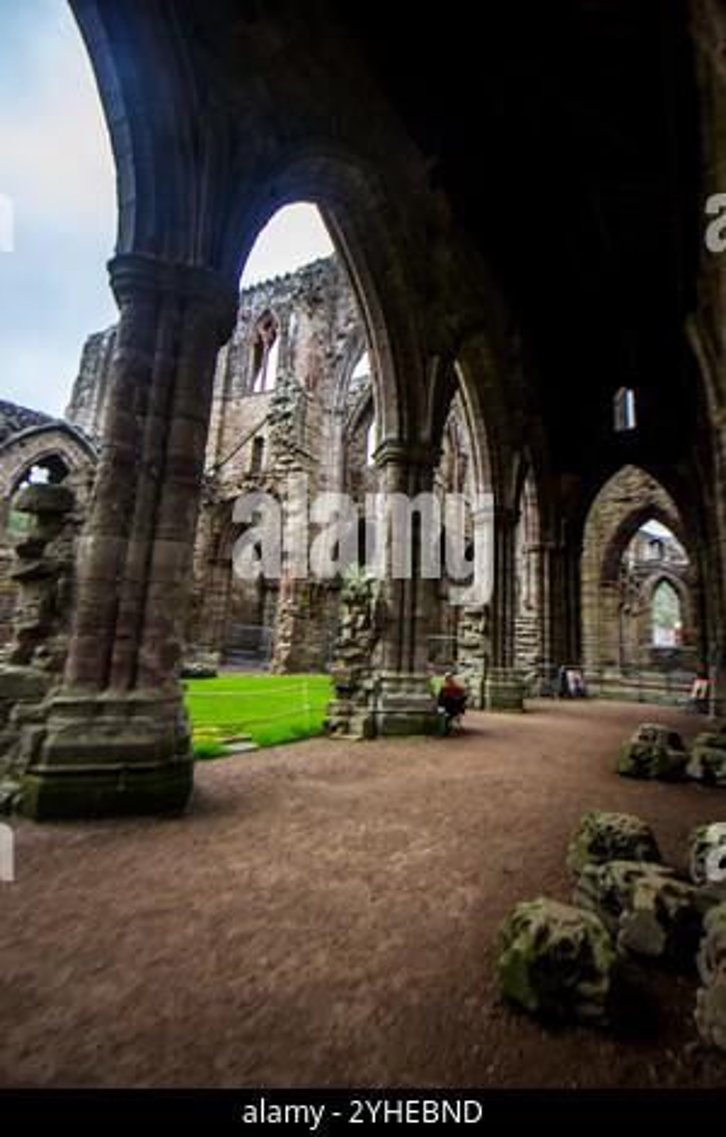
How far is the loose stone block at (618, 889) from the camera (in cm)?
206.2
